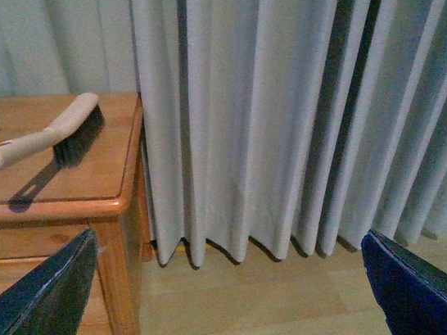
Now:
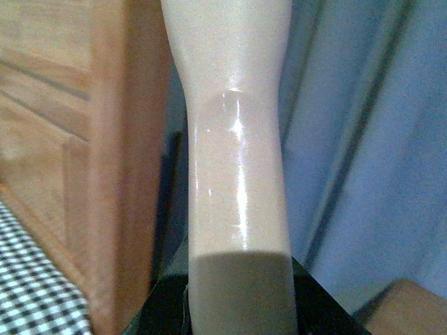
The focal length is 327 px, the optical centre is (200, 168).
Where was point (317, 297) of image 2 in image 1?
on the gripper
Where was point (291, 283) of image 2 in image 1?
on the gripper
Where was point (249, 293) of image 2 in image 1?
moved
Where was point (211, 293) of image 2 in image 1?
moved
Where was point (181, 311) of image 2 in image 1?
on the gripper
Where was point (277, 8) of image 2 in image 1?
moved
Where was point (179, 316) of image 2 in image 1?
on the gripper
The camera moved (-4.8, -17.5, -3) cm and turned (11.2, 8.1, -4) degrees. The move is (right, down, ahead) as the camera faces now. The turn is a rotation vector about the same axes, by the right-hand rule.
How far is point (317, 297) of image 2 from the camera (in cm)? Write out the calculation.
Same point in image 1: it moves with the camera, so can't triangulate
Depth ≈ 7.0 cm
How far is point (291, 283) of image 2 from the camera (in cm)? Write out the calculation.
Same point in image 1: it moves with the camera, so can't triangulate
Depth ≈ 6.9 cm
